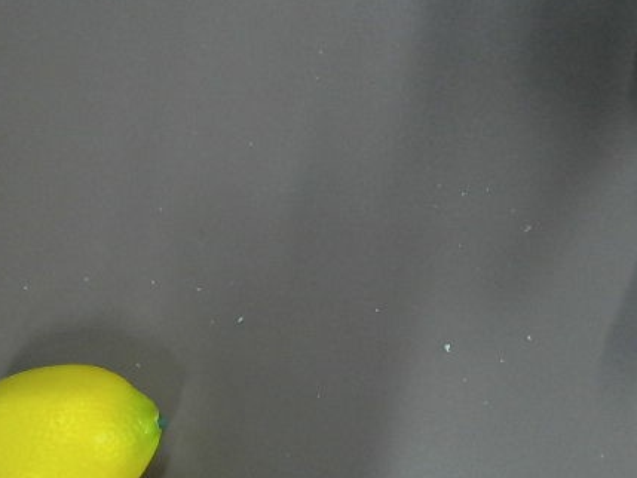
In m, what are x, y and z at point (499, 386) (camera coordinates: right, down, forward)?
(0.083, 0.068, 0.310)

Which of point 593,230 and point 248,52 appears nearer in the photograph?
point 593,230

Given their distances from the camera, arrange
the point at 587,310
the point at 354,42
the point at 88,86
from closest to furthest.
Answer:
the point at 587,310, the point at 354,42, the point at 88,86

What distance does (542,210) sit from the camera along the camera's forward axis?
309 mm

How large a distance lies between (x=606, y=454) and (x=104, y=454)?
8.53 inches

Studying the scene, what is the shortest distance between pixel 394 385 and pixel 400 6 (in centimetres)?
17.8

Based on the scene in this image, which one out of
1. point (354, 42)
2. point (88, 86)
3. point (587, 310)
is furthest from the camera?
point (88, 86)

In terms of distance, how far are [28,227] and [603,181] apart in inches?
10.90

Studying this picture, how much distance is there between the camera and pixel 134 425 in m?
0.29

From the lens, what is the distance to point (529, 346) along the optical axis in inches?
12.14

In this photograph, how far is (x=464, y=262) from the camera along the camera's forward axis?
314 millimetres

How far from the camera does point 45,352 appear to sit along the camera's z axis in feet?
1.14

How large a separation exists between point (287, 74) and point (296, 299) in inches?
4.23

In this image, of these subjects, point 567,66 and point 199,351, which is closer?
point 567,66

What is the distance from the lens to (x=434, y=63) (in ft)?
1.05

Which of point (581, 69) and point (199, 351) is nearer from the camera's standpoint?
point (581, 69)

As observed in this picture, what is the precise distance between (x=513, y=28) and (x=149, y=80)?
176 millimetres

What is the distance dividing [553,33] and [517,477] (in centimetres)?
20.5

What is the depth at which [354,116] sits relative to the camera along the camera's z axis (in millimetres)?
325

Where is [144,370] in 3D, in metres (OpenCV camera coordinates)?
(-0.083, 0.063, 0.338)

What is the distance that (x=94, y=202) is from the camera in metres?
0.34

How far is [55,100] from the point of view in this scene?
35.0cm

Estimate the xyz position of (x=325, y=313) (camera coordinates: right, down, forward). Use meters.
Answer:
(0.004, 0.035, 0.324)
